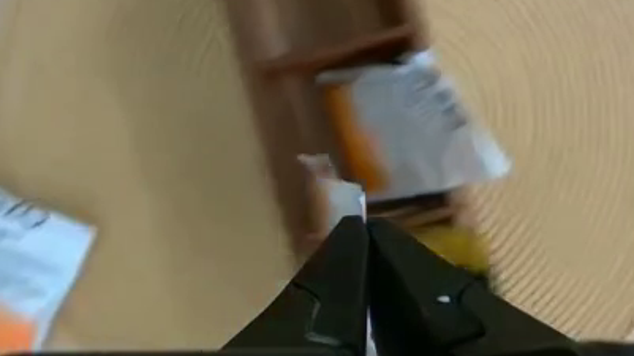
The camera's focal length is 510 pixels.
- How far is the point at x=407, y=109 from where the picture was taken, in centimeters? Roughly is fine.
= 21
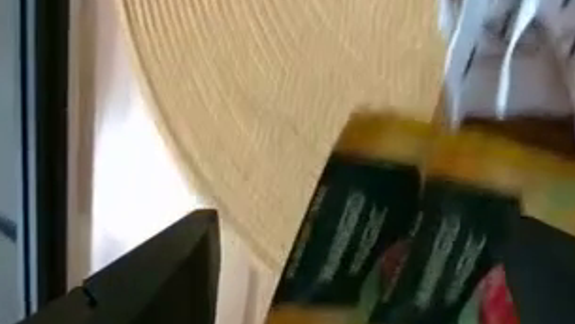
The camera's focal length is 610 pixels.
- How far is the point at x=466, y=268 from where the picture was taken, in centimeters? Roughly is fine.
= 15
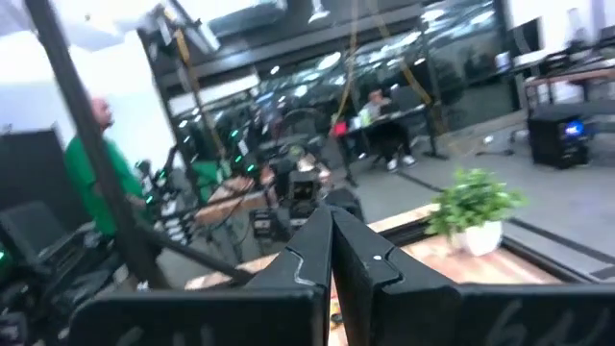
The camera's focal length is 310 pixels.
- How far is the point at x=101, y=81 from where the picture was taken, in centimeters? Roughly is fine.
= 366
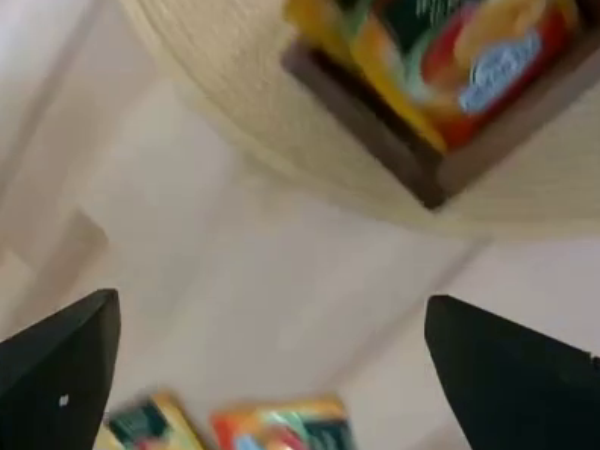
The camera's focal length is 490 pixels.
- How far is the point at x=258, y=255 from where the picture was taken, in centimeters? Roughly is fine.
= 26
